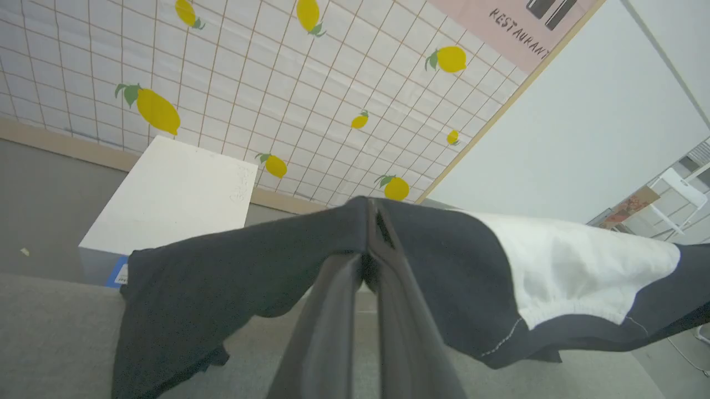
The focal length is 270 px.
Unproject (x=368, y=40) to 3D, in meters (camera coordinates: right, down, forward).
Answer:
(0.027, -0.280, 0.504)

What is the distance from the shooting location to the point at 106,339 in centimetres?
18.3

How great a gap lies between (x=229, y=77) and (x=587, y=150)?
4.029 ft

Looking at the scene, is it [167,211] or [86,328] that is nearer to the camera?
[86,328]

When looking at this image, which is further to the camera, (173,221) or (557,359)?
(173,221)

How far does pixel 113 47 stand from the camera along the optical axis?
1.502ft

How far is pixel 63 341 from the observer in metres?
0.170

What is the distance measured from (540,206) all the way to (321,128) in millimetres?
1121

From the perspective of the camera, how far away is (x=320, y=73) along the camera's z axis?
53.6 cm

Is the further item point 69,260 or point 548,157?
point 548,157

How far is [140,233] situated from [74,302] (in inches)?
11.32

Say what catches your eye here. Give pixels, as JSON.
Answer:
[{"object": "garment", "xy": [571, 271]}]

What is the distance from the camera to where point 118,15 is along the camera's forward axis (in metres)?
0.426

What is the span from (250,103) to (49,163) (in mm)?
478

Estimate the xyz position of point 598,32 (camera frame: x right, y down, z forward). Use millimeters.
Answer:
(649, -421, 686)

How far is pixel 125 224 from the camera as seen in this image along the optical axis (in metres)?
0.440

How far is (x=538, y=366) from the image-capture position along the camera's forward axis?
353 millimetres

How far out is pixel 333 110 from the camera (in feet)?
1.953
